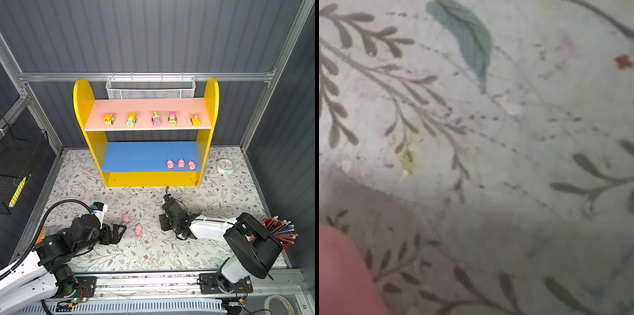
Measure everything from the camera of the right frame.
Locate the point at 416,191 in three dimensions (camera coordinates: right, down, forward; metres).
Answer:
(-0.016, 0.009, 0.114)

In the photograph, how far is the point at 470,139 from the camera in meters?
0.12

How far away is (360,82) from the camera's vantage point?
112 mm

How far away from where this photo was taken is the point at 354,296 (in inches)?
3.45

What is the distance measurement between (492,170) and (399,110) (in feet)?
0.09

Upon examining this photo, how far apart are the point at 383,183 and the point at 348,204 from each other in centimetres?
1.1

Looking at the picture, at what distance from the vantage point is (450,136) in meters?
0.12

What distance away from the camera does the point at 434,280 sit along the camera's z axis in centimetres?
11.3

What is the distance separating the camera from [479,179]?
0.12 meters

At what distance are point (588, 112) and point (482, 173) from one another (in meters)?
0.03

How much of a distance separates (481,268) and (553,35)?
0.198 feet

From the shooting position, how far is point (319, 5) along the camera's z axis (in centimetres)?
11.1

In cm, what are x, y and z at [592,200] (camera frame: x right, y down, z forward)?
(2.5, 0.9, 12.3)

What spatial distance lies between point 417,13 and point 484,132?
3.6cm

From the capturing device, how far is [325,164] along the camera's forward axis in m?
0.11

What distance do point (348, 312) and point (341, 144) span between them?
0.04 metres

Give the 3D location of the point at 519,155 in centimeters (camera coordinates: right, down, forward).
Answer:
(1.0, -0.1, 12.0)

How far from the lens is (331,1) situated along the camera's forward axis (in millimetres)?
112
